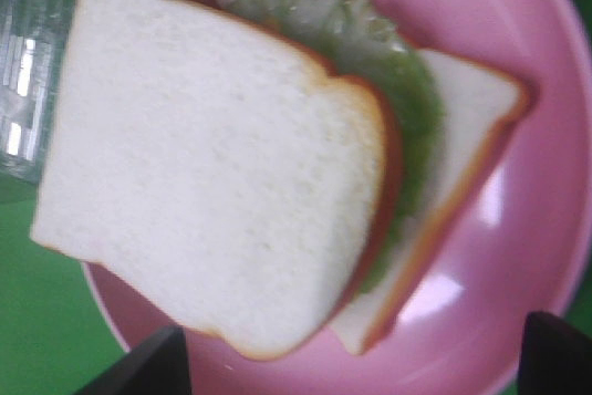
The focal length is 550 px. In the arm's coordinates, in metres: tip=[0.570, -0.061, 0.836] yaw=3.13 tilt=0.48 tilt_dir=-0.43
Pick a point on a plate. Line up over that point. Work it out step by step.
Plate: pixel (511, 259)
Spot straight below the gripper: (448, 264)
Offset right in the image ≈ 0.023 m
Offset up in the image ≈ 0.005 m
Image right, in the arm's axes = (cos(yaw), sin(yaw)) = (cos(3.13), sin(3.13)) = (-1.000, 0.012)
Image up, in the arm's axes = (-sin(yaw), cos(yaw)) = (-0.012, -1.000)
Move = offset right × image right + offset up × image up = 0.023 × (-1.000, 0.012) + 0.005 × (-0.012, -1.000) = (-0.023, -0.005) m
Target = tip + move = (0.570, -0.061) + (-0.023, -0.005) = (0.547, -0.066) m
Length of the move = √((-0.023)² + (-0.005)²) = 0.024 m
Lined up before moving (within 0.02 m)? 0.024 ≥ 0.02, so no
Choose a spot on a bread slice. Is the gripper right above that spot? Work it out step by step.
Bread slice: pixel (220, 170)
Spot straight below the gripper: (448, 264)
Offset right in the image ≈ -0.063 m
Offset up in the image ≈ 0.034 m
Image right, in the arm's axes = (cos(yaw), sin(yaw)) = (cos(3.13), sin(3.13)) = (-1.000, 0.012)
Image up, in the arm's axes = (-sin(yaw), cos(yaw)) = (-0.012, -1.000)
Move = offset right × image right + offset up × image up = -0.063 × (-1.000, 0.012) + 0.034 × (-0.012, -1.000) = (0.063, -0.035) m
Target = tip + move = (0.570, -0.061) + (0.063, -0.035) = (0.633, -0.096) m
Length of the move = √(0.063² + (-0.035)²) = 0.072 m
Lined up (within 0.02 m)? 0.072 ≥ 0.02, so no
